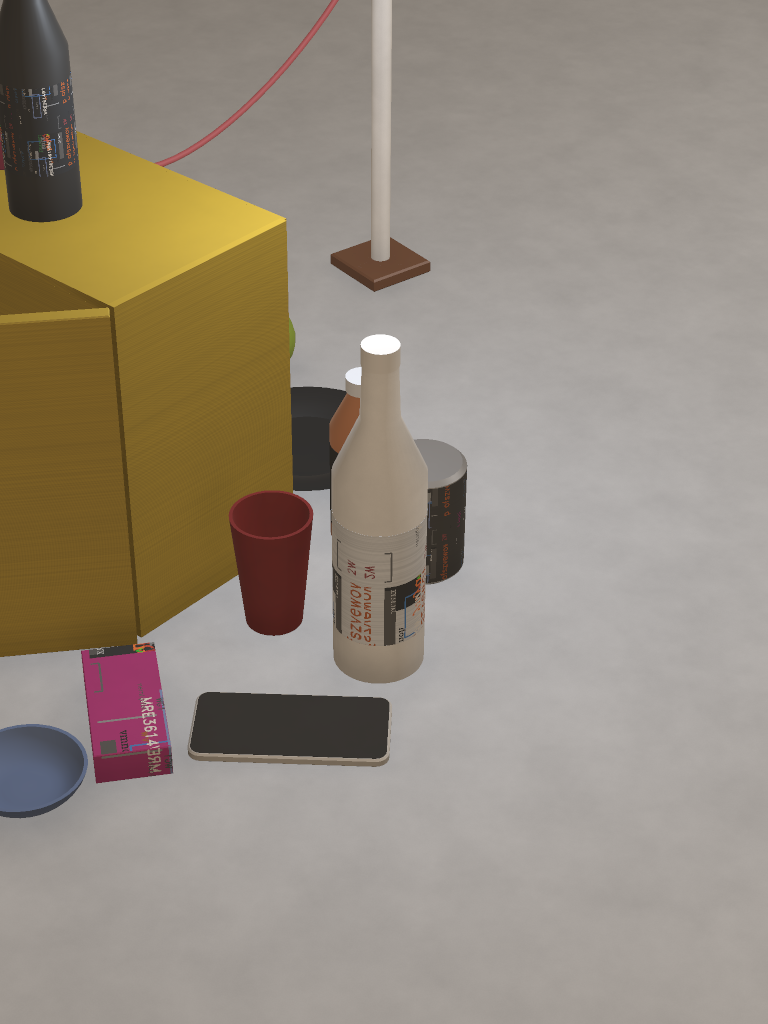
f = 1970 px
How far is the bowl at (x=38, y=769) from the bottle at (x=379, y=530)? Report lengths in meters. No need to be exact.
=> 0.3 meters
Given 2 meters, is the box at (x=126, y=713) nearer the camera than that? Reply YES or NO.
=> YES
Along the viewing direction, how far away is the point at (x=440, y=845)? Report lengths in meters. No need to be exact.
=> 1.5 meters
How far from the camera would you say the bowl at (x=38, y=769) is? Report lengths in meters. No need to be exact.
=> 1.5 meters
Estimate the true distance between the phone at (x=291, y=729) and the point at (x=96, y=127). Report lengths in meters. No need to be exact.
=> 1.2 meters
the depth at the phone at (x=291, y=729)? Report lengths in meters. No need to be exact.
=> 1.6 meters
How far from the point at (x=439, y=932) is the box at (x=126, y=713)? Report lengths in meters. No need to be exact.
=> 0.3 meters
